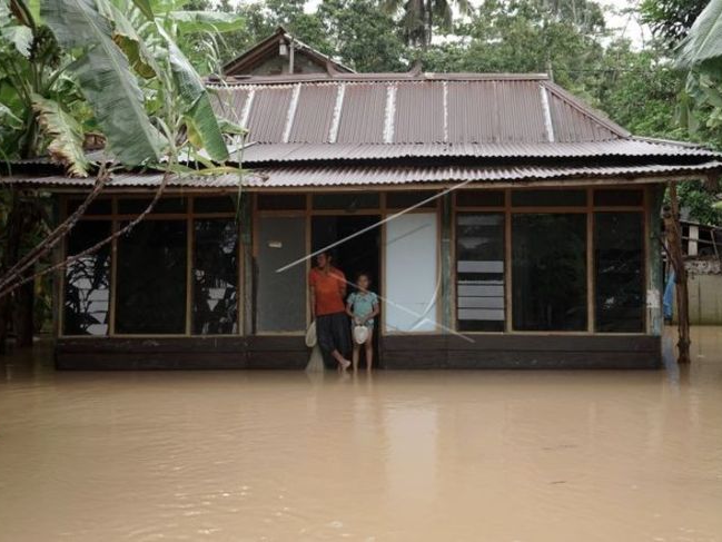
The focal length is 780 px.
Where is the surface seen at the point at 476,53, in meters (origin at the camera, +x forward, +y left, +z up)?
(22.27, -3.30, 6.19)

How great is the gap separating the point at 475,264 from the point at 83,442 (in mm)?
5452

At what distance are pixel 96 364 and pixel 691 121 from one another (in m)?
7.54

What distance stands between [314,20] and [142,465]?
18.9 meters

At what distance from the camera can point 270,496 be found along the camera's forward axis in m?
4.50

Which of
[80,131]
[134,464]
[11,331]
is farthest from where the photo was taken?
[11,331]

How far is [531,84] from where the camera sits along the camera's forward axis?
461 inches

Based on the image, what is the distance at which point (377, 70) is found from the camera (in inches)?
918

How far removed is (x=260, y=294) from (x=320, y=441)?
14.4ft

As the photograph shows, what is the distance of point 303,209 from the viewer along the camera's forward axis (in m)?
10.1

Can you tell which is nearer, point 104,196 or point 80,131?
point 80,131

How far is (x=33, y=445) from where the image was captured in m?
5.84

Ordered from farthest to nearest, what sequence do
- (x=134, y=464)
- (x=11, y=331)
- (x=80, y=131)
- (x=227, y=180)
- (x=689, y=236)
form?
(x=689, y=236) > (x=11, y=331) > (x=227, y=180) > (x=80, y=131) > (x=134, y=464)

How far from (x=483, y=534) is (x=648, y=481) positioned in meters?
1.42

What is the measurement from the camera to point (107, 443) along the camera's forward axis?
19.4 ft

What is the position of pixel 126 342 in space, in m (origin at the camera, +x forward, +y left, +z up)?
(10.09, 3.01, -0.91)

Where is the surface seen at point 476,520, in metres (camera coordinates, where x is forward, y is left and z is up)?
(4.05, -0.60, -1.29)

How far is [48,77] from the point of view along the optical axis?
339 inches

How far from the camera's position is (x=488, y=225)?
32.3 ft

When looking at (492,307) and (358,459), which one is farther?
(492,307)

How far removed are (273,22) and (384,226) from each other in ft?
52.6

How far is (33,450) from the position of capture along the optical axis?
5.69m

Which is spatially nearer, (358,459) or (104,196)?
(358,459)
